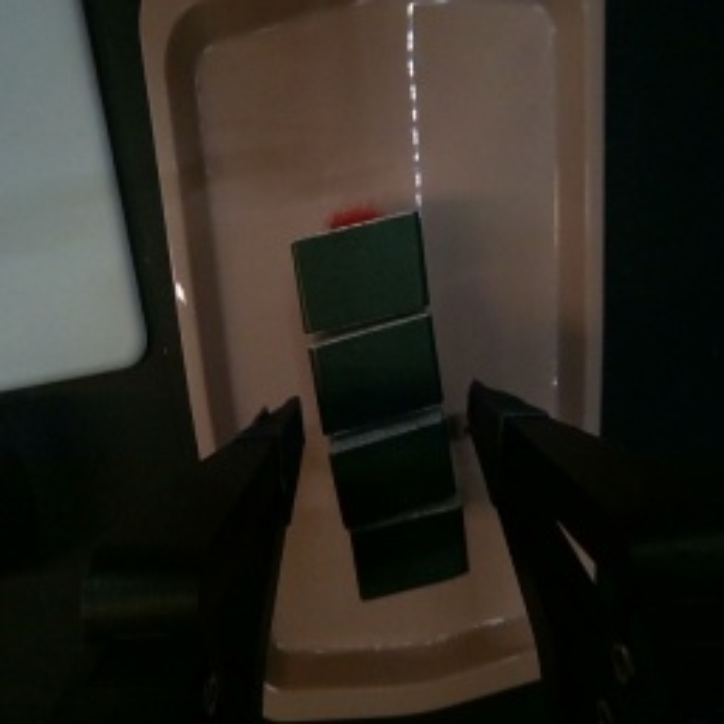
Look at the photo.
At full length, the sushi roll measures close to 3.9 centimetres.
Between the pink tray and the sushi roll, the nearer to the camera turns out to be the sushi roll.
